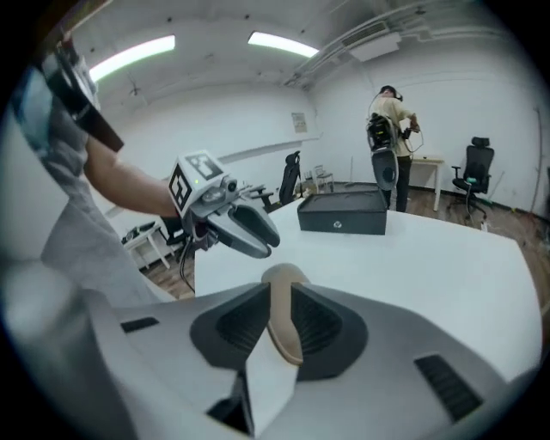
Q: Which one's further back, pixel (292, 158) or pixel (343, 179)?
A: My answer is pixel (343, 179).
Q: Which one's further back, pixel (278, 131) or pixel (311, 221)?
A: My answer is pixel (278, 131).
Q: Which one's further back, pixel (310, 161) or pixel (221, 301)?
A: My answer is pixel (310, 161).
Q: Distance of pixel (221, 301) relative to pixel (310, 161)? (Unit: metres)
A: 3.76 meters
